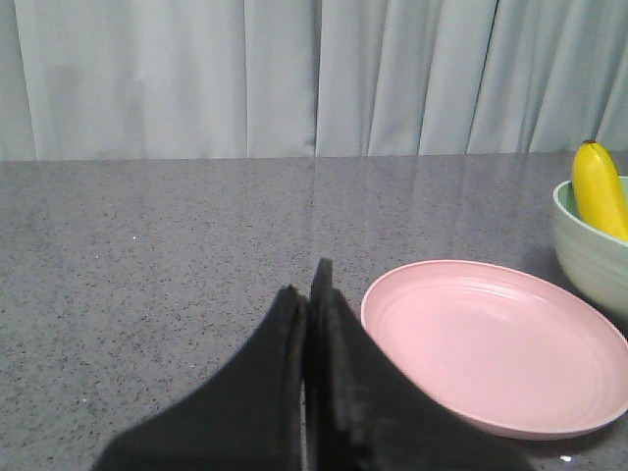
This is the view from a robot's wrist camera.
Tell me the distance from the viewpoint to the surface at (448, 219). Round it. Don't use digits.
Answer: sixty-two centimetres
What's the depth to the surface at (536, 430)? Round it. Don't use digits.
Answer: twenty-eight centimetres
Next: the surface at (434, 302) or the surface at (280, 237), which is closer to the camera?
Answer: the surface at (434, 302)
